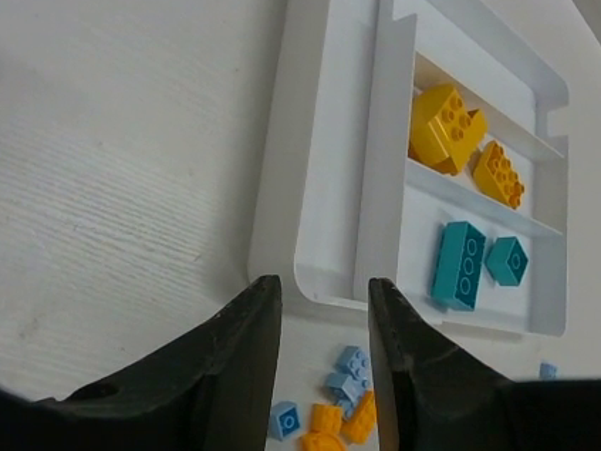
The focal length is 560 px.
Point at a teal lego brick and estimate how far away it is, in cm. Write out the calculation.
Location: (456, 278)
Edges: (451, 308), (466, 223)
Size in pixels = sqrt((466 - 451)^2 + (308 - 223)^2) = 86 px
True size: about 6.7 cm
Distance from the camera = focal length * true size / size in pixels = 560 * 6.7 / 86 = 43.6 cm
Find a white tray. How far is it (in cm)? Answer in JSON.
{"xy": [333, 228], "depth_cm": 36.1}
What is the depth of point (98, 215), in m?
0.255
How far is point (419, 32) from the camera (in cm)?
44.4
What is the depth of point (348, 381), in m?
0.346
